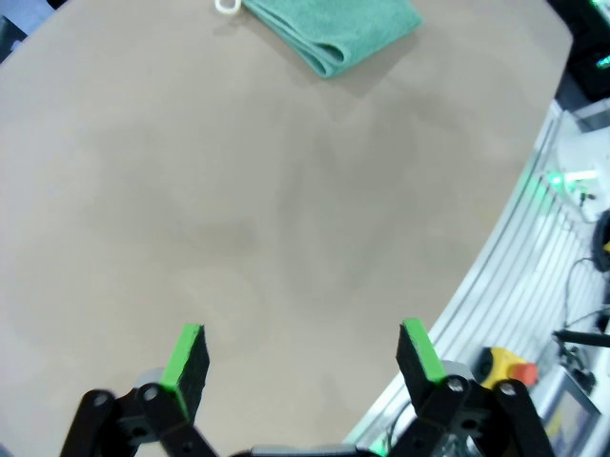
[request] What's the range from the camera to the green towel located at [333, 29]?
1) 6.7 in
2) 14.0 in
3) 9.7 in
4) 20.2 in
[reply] 2
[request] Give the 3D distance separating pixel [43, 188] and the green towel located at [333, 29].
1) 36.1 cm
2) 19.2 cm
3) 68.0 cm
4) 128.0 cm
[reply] 1
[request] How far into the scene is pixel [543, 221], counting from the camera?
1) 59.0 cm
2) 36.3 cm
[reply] 1
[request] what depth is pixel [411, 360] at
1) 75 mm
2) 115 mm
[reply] 2
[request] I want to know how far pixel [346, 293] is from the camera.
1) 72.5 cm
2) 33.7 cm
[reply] 2
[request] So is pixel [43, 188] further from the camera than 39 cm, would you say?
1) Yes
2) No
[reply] 2
